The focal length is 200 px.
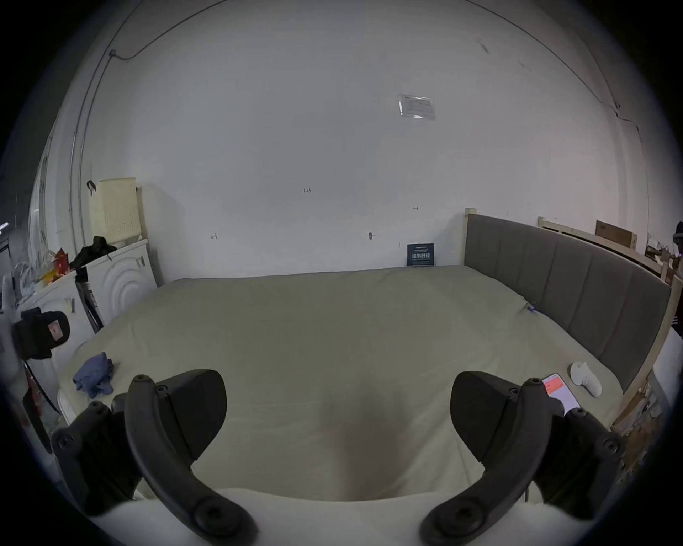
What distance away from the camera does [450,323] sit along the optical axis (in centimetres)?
56.2

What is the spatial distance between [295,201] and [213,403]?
1.11 m

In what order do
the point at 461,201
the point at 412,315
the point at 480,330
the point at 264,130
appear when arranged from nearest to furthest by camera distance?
1. the point at 480,330
2. the point at 412,315
3. the point at 264,130
4. the point at 461,201

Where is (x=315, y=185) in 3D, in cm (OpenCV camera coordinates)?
(-14.3, -48.1, 103.4)

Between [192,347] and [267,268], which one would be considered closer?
[192,347]

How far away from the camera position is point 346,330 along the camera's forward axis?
599 millimetres

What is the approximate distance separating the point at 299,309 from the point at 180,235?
3.603ft

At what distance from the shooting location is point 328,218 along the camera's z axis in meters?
1.10

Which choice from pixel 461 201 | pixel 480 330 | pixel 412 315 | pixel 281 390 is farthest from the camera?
pixel 461 201

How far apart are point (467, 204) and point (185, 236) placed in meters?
1.88

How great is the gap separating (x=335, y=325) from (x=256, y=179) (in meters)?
0.93

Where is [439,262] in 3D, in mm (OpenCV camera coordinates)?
(620, -71, 1192)

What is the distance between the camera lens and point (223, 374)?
418 mm

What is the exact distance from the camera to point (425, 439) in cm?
25.9

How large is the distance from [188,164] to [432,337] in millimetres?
1592

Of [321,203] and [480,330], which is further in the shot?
[321,203]

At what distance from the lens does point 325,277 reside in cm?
106.0

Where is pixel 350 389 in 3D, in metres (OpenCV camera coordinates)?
(0.018, 0.250, 0.390)

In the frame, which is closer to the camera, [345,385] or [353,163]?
[345,385]

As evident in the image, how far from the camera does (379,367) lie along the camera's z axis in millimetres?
444

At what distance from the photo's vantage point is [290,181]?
3.348 feet

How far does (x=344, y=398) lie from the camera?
36.9 centimetres

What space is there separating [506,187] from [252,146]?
1655 mm
